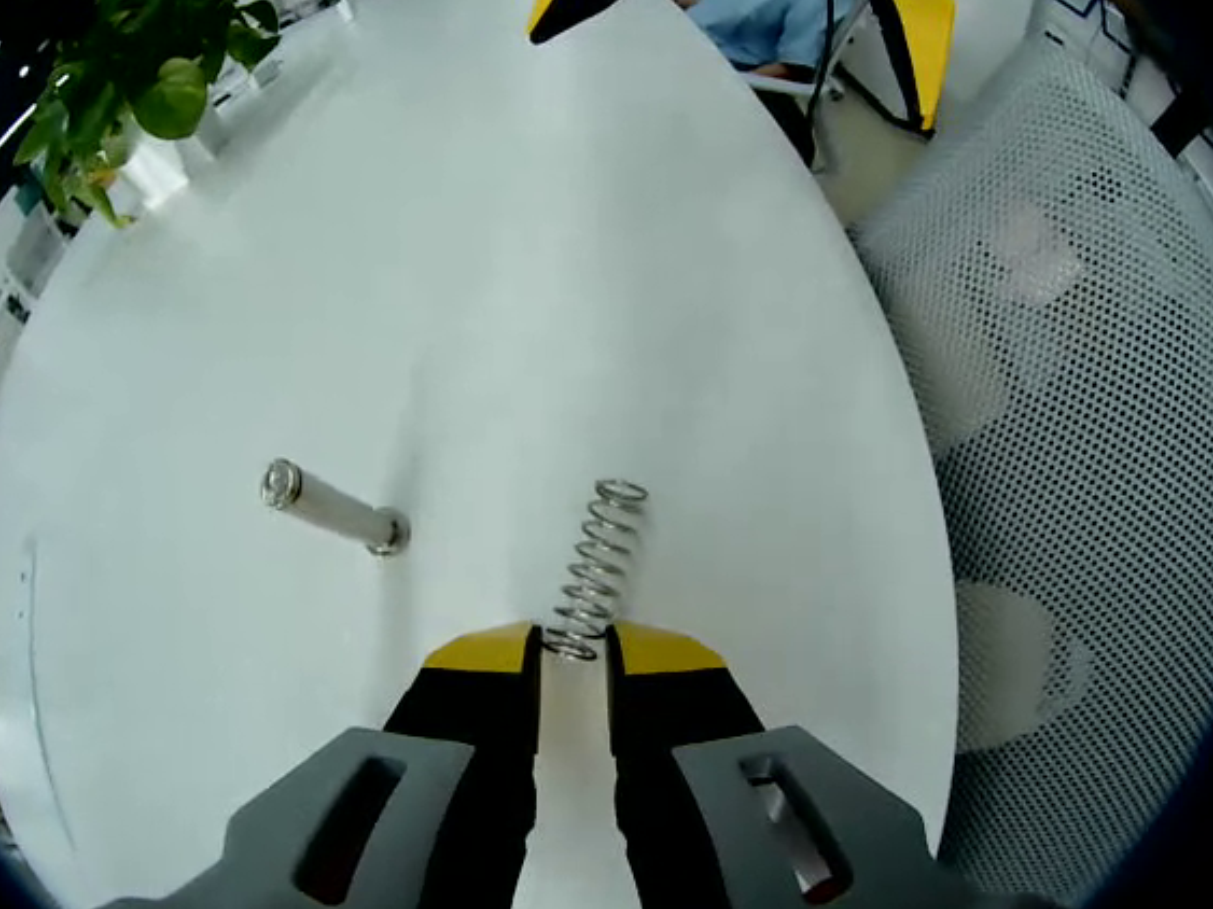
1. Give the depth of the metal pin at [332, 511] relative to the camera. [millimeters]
Its depth is about 103 mm.
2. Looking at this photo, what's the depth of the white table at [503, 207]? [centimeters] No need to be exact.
The white table at [503, 207] sits about 20 cm away.
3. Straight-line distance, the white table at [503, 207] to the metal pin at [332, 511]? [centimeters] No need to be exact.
approx 16 cm
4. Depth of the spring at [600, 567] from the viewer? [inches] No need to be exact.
I'd say 5 in.
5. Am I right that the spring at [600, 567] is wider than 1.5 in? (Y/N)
N
